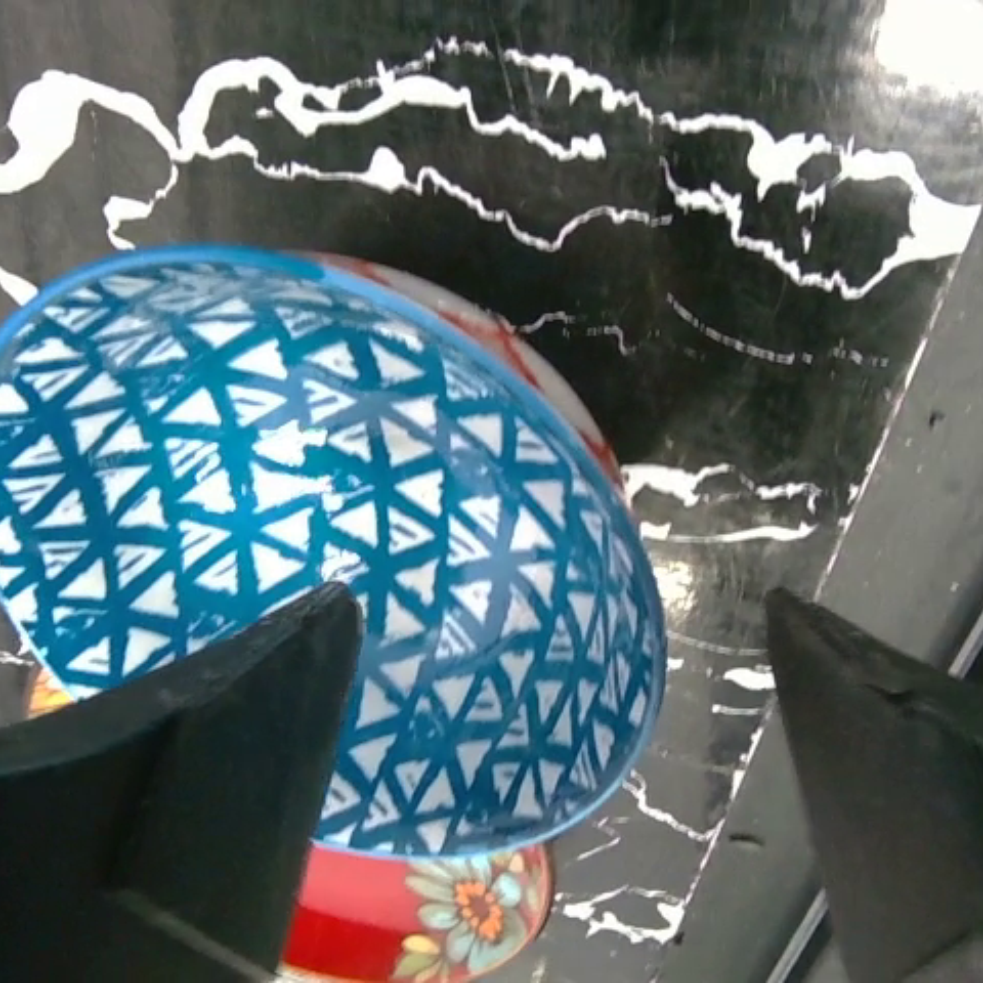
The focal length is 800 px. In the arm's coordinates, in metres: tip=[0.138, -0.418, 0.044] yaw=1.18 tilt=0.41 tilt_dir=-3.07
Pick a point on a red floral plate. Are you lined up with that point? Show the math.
Red floral plate: pixel (429, 910)
Where the gripper would land: (570, 579)
Gap right in the image ≈ -0.047 m
Gap up in the image ≈ -0.146 m
Image right, in the arm's axes = (cos(yaw), sin(yaw)) = (cos(1.18), sin(1.18)) = (0.381, 0.925)
Image up, in the arm's axes = (-sin(yaw), cos(yaw)) = (-0.925, 0.381)
Move = gap right * image right + gap up * image up = -0.047 * (0.381, 0.925) + (-0.146) * (-0.925, 0.381) = (0.117, -0.099) m
New position = tip + move = (0.138, -0.418) + (0.117, -0.099) = (0.255, -0.517) m
Length of the move = sqrt(0.117^2 + (-0.099)^2) = 0.153 m
Lined up (within 0.02 m)? 0.153 >= 0.02, so no
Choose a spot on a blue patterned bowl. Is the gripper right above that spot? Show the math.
Blue patterned bowl: pixel (306, 556)
Where the gripper would land: (570, 579)
Gap right in the image ≈ -0.061 m
Gap up in the image ≈ -0.008 m, after correcting for the viewing angle (in raw pixels, the point is above the landing spot)
Image right, in the arm's axes = (cos(yaw), sin(yaw)) = (cos(1.18), sin(1.18)) = (0.381, 0.925)
Image up, in the arm's axes = (-sin(yaw), cos(yaw)) = (-0.925, 0.381)
Move = gap right * image right + gap up * image up = -0.061 * (0.381, 0.925) + (-0.008) * (-0.925, 0.381) = (-0.016, -0.059) m
New position = tip + move = (0.138, -0.418) + (-0.016, -0.059) = (0.122, -0.477) m
Length of the move = sqrt((-0.016)^2 + (-0.059)^2) = 0.061 m
Lined up (within 0.02 m)? 0.061 >= 0.02, so no
